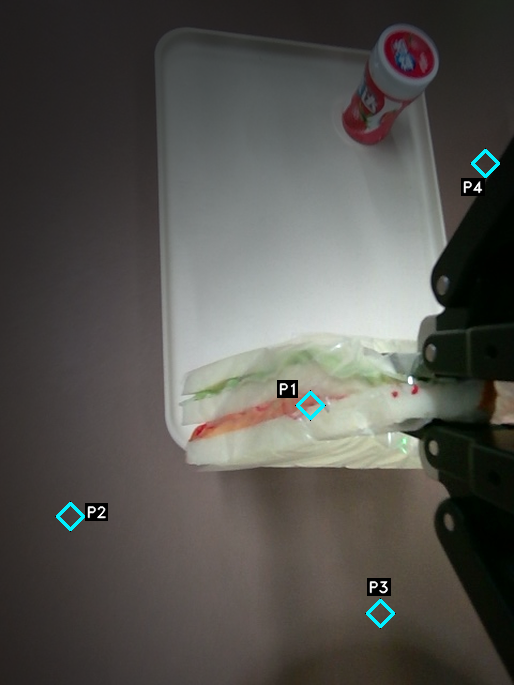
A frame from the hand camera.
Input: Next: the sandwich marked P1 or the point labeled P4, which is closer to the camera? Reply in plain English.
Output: The nearer one is the sandwich marked P1.
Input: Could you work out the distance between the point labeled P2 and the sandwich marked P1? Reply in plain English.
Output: Somewhere around 26.0cm.
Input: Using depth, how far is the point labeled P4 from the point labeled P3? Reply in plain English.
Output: About 45.1cm, straight-line.
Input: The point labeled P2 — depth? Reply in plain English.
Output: 30.7cm from the camera.
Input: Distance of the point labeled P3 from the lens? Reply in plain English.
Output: Roughly 34.3cm.
